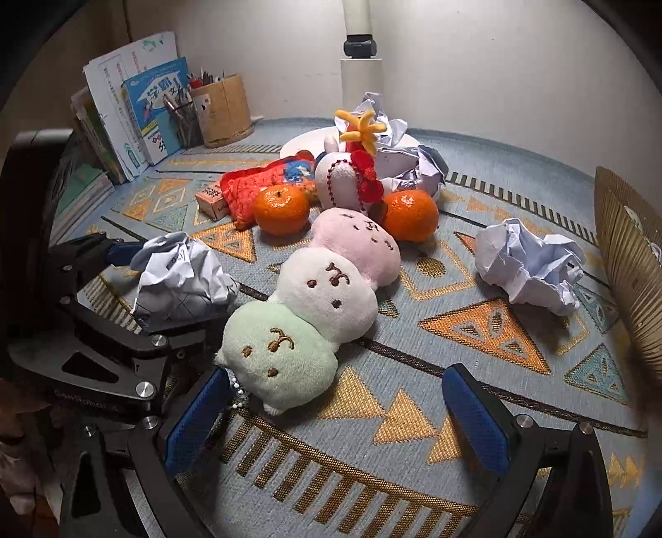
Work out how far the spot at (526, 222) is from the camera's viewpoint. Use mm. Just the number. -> 176
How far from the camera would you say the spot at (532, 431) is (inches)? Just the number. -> 2
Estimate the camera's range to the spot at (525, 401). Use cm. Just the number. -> 9
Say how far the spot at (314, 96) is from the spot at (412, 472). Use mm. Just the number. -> 414
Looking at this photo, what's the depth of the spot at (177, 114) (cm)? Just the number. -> 33
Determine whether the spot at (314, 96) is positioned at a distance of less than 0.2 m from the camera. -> Nope.
